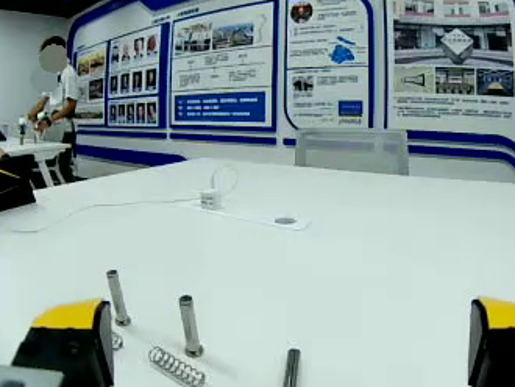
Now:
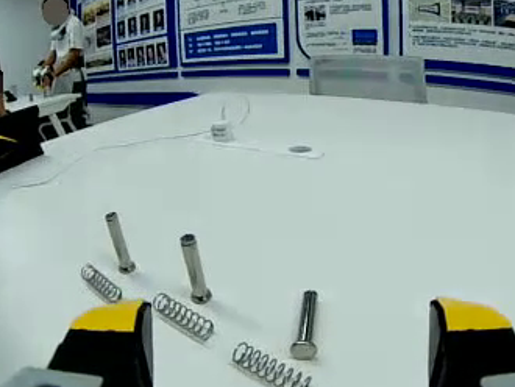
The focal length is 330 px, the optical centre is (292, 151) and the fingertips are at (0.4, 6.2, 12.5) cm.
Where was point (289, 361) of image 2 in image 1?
out of view
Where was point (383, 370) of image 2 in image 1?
out of view
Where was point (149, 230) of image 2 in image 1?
[146, 288]
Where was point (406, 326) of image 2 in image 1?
[383, 381]
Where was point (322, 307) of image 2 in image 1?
[305, 364]
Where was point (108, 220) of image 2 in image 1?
[109, 277]
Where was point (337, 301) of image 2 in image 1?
[319, 359]
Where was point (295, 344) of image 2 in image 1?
out of view
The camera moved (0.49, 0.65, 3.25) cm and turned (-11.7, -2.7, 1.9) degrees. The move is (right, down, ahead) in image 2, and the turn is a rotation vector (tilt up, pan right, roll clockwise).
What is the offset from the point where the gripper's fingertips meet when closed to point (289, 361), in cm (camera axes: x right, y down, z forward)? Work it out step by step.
In image 1: out of view, so can't triangulate
Depth by eye: about 18.0 cm
Right of the camera: about -0.2 cm
Down from the camera: about 13.4 cm
From the fingertips = (right, down, depth) - fingertips = (-0.2, 13.4, 18.0) - (0.4, 6.2, 12.5) = (-0.6, 7.2, 5.5) cm
If I closed now, would that point be between the fingertips? no
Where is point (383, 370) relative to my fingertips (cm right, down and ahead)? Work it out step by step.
In image 1: out of view, so can't triangulate
Depth by eye: about 16.6 cm
Right of the camera: about 5.6 cm
Down from the camera: about 13.6 cm
From the fingertips = (right, down, depth) - fingertips = (5.6, 13.6, 16.6) - (0.4, 6.2, 12.5) = (5.2, 7.4, 4.1) cm
If I closed now, would that point be between the fingertips? no
